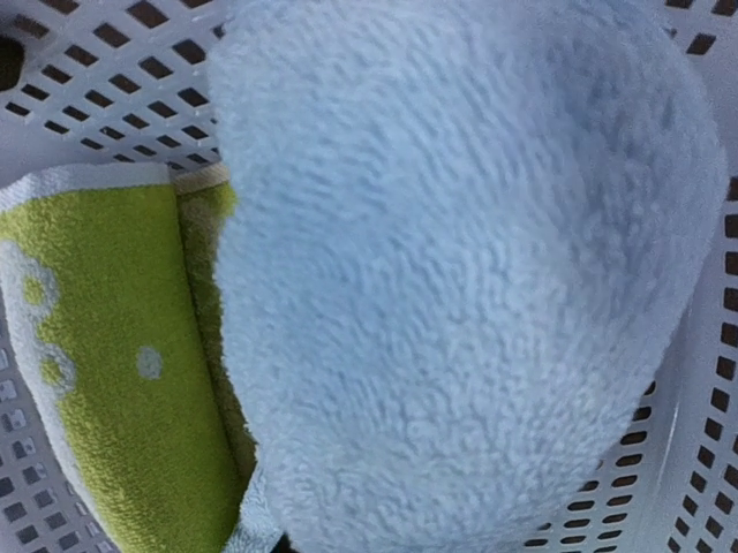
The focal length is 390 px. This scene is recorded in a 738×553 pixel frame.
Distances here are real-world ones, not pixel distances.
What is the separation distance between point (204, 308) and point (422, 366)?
0.305 feet

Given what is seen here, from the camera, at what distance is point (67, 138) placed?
0.078 meters

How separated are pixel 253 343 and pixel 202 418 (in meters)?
0.075

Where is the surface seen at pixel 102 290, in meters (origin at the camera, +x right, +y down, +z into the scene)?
(-0.069, 0.004, 0.083)

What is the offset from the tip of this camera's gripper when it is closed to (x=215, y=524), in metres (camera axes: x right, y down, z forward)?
(-0.055, 0.029, 0.012)

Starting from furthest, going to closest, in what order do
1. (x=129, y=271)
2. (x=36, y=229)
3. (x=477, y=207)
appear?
(x=129, y=271) → (x=36, y=229) → (x=477, y=207)

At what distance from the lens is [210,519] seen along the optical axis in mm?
103

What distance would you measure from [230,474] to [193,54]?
0.127 m

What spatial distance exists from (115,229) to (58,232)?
0.056ft

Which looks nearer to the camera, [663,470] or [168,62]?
[168,62]

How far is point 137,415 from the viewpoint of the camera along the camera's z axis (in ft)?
0.288

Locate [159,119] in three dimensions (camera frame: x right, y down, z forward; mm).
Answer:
(-53, -38, 81)

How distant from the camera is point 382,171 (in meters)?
0.047

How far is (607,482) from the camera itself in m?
0.115

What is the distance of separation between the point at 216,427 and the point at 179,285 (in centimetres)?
4.9

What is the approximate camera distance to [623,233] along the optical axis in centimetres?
4.4

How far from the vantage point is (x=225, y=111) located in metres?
0.056

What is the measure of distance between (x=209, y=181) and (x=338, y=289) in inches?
3.29

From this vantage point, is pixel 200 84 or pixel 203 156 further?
pixel 203 156

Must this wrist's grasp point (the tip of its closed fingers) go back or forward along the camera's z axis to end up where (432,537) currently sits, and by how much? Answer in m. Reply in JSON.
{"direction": "back", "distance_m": 0.040}

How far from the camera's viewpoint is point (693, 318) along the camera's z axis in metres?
0.099

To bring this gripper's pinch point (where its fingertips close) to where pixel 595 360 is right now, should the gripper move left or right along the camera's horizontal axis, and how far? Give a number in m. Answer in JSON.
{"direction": "right", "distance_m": 0.029}

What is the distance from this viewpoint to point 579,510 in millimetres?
119

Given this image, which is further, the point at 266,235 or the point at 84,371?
the point at 84,371

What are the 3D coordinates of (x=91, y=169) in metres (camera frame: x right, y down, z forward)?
(-0.072, -0.026, 0.079)

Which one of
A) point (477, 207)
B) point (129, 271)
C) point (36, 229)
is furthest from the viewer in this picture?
point (129, 271)

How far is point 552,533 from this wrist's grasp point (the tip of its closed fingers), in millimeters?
92
